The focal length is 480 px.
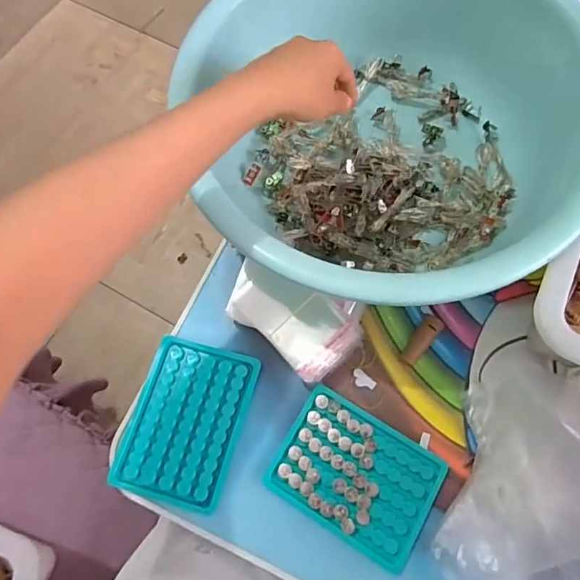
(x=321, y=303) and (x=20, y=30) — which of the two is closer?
(x=321, y=303)

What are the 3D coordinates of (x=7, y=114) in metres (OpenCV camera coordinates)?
(-0.738, -0.465, 1.299)

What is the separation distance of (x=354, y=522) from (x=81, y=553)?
0.288 metres

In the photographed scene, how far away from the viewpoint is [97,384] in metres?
0.679

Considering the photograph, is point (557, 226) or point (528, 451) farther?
point (528, 451)

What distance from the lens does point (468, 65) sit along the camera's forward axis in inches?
18.94

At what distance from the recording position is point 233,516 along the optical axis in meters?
0.415

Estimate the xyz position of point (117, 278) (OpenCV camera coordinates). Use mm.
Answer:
(-358, -29, 1042)

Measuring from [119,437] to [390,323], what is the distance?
0.861ft

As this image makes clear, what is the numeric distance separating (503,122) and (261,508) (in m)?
0.434

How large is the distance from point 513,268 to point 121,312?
892mm

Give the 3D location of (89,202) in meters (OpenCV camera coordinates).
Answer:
(-0.102, -0.046, 0.253)

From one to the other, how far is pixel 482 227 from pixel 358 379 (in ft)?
0.598

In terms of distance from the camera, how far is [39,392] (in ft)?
1.952

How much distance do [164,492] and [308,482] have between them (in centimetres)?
12.0

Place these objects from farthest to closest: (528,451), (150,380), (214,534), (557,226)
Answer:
(150,380) → (214,534) → (528,451) → (557,226)

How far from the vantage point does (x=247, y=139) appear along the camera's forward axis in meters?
0.501

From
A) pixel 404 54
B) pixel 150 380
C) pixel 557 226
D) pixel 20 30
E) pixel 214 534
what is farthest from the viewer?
pixel 20 30

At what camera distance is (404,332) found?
450 millimetres

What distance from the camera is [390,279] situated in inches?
14.07

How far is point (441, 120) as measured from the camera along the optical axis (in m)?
0.497

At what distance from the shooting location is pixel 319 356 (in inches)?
16.83

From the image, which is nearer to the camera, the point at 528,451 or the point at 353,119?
the point at 528,451
